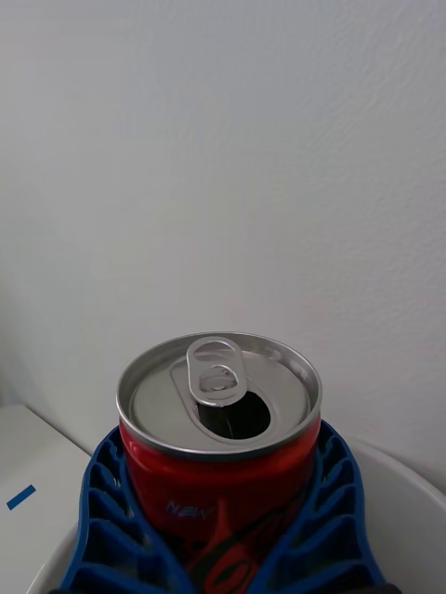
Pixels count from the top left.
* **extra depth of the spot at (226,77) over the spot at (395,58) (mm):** 41
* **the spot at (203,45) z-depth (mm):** 167
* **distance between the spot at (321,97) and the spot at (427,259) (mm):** 79
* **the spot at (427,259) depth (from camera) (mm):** 148
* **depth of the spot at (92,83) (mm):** 222
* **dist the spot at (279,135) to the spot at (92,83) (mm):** 134
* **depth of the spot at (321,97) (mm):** 146
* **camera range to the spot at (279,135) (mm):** 163
